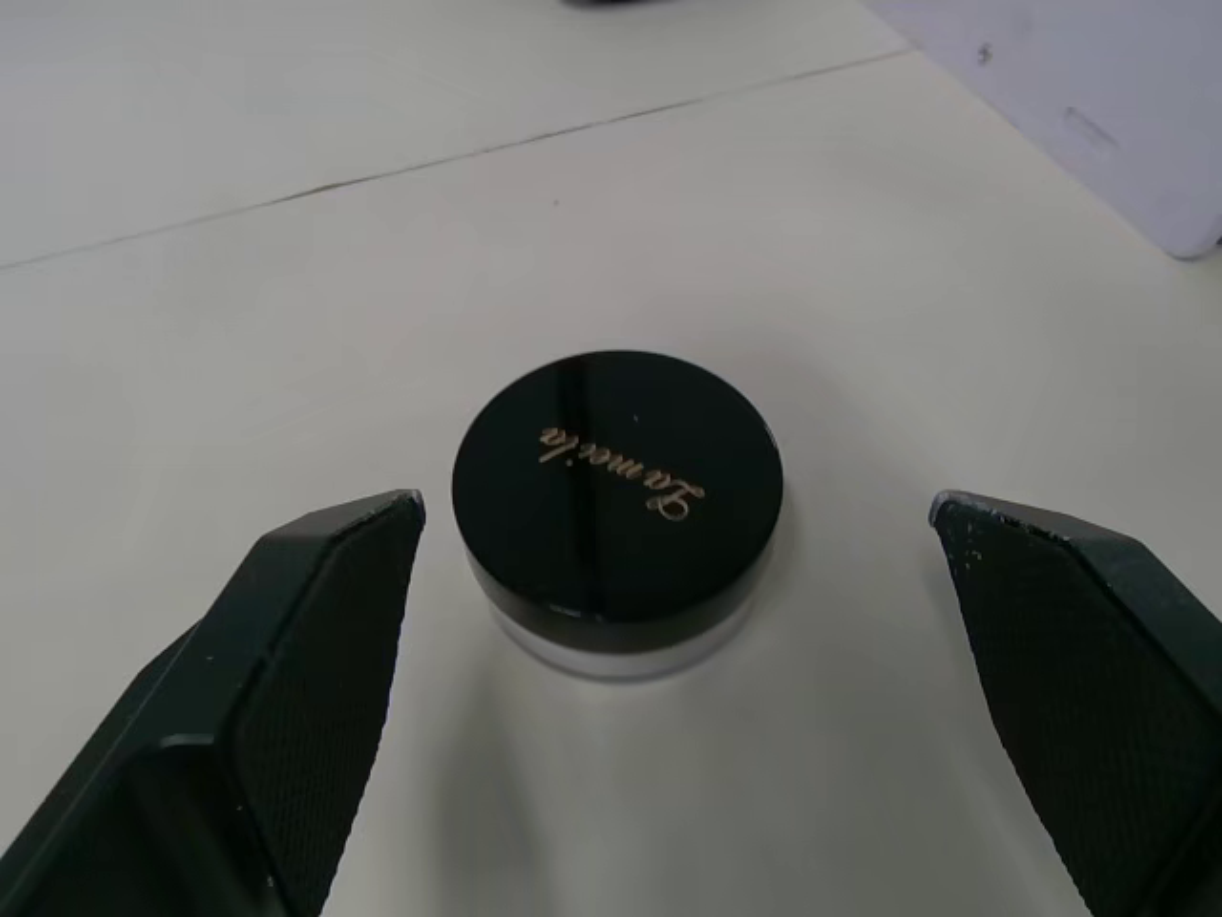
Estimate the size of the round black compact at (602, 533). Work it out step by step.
Actual size: about 5.5 cm
Endpoints: (558, 666), (661, 356)
Apparent size = sqrt((661 - 558)^2 + (666 - 356)^2) = 327 px
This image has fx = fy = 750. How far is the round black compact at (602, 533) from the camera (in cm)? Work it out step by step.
Depth = focal length * actual size / apparent size = 750 * 5.5 / 327 = 12.6 cm
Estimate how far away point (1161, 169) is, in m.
0.182
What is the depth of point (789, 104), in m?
0.247
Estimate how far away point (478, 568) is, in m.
0.112
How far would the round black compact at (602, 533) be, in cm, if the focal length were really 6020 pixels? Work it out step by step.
Depth = focal length * actual size / apparent size = 6020 * 5.5 / 327 = 101.3 cm
